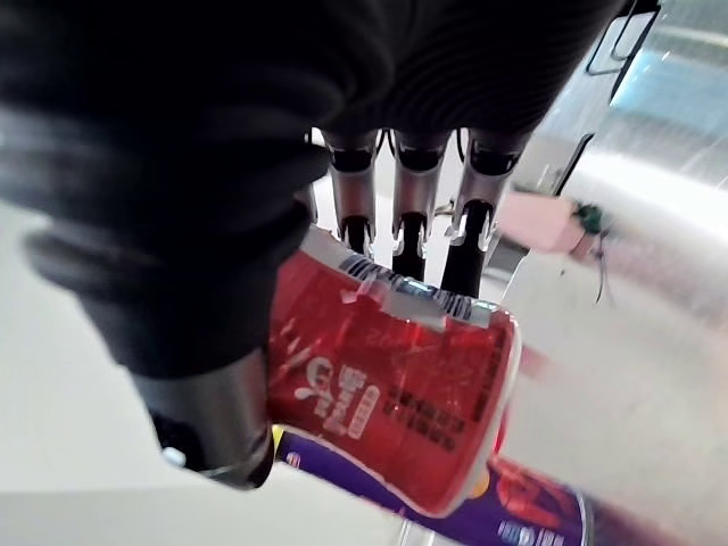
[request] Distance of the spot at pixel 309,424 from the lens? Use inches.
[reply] 3.5
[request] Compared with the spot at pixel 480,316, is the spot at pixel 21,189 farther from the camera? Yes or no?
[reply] No
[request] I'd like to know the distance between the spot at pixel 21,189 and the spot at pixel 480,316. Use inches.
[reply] 3.8
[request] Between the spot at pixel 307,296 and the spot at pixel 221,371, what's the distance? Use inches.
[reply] 1.3
